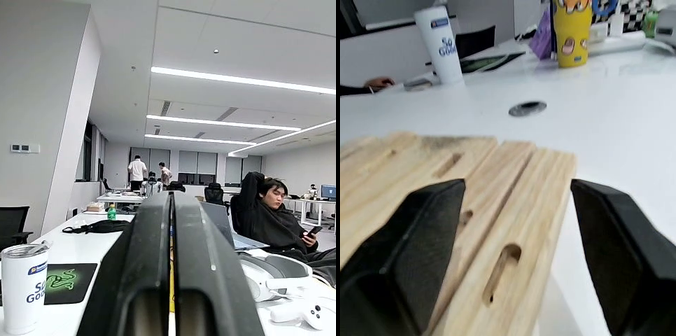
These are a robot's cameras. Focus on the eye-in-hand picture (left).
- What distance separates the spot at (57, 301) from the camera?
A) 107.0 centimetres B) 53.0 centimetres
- B
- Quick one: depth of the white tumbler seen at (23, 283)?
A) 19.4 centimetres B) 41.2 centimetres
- B
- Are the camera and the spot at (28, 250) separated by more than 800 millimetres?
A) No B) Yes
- A
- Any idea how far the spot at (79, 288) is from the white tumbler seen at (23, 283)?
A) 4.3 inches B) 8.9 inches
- B
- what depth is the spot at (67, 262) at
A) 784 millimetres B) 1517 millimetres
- A
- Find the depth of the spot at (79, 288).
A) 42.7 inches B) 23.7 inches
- B
